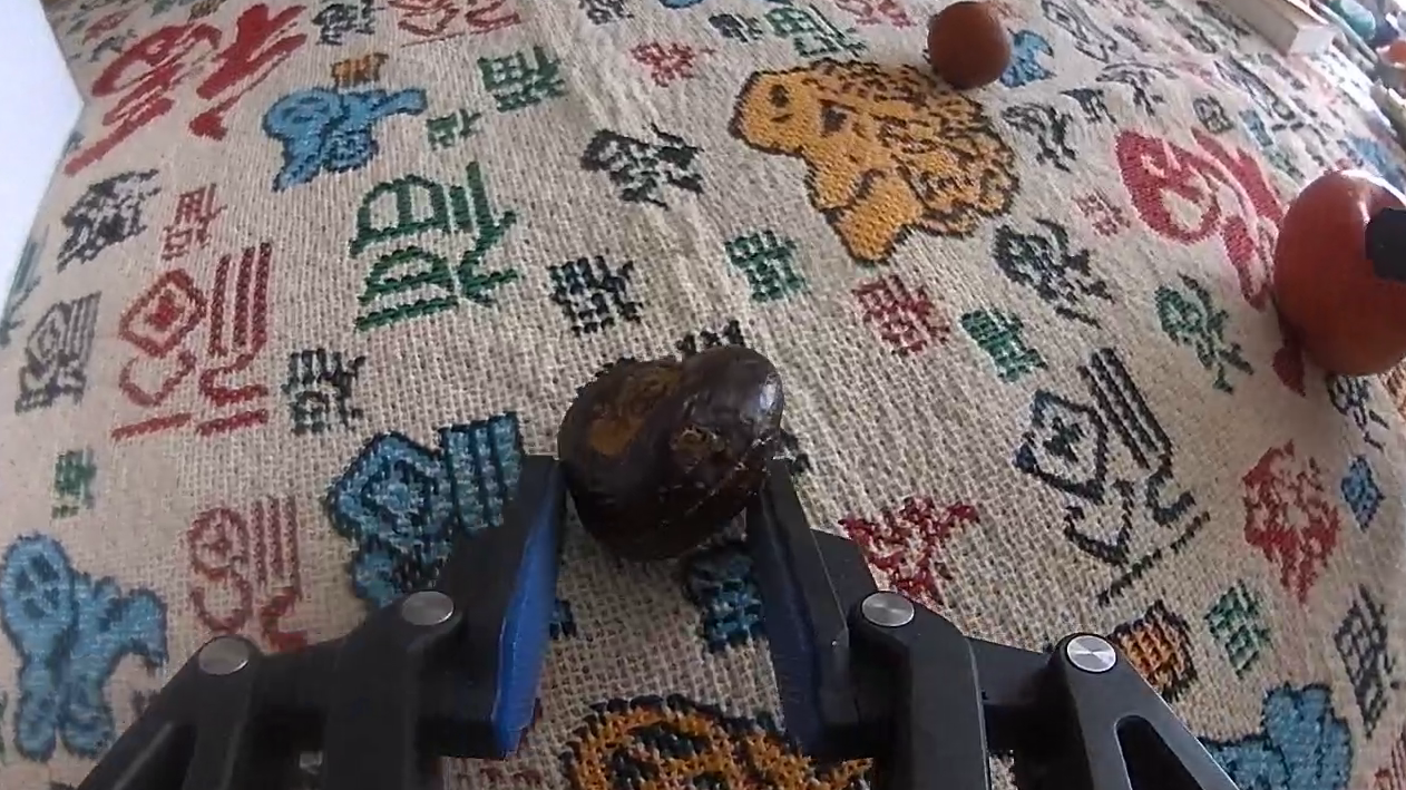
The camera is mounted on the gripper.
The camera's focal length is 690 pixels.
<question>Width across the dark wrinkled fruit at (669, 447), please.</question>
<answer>1.4 inches.</answer>
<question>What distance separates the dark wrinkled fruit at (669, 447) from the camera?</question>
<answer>4.3 inches.</answer>
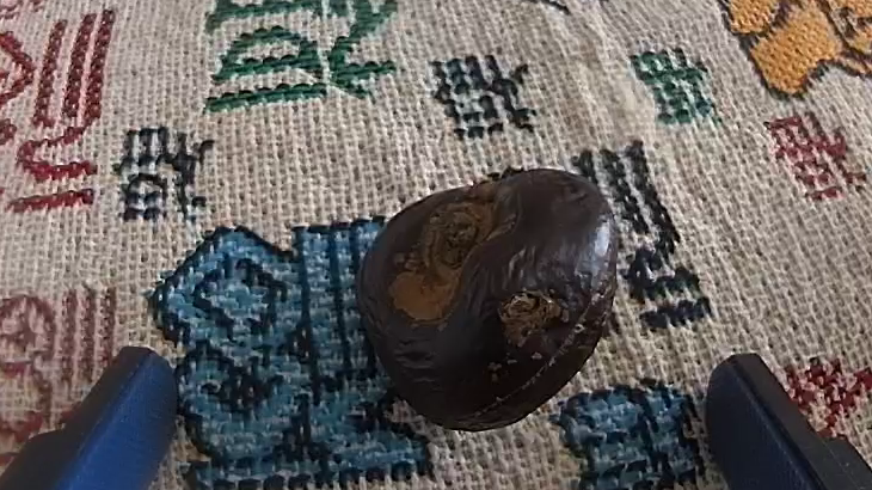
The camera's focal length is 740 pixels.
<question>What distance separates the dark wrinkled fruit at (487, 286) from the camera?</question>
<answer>3.8 inches.</answer>
